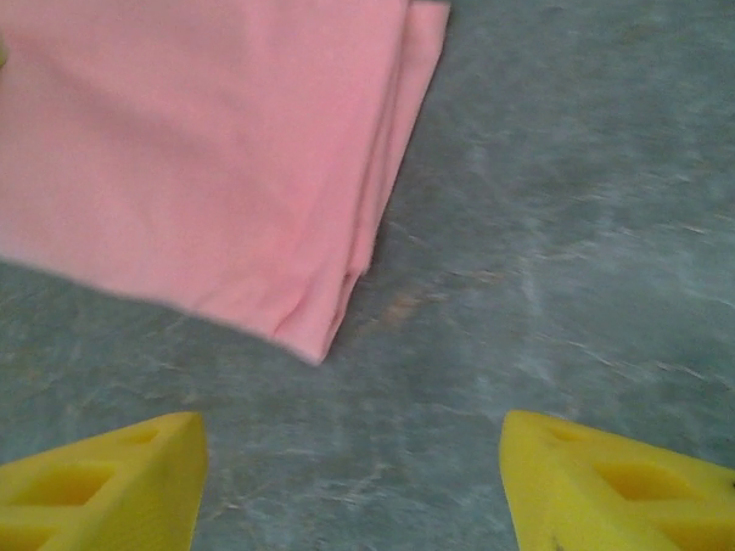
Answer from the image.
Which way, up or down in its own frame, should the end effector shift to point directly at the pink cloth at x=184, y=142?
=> It's up in the gripper's frame.
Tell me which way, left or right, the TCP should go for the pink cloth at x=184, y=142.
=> That's left.
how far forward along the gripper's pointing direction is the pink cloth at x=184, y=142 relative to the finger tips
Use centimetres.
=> Still 15.7 cm.
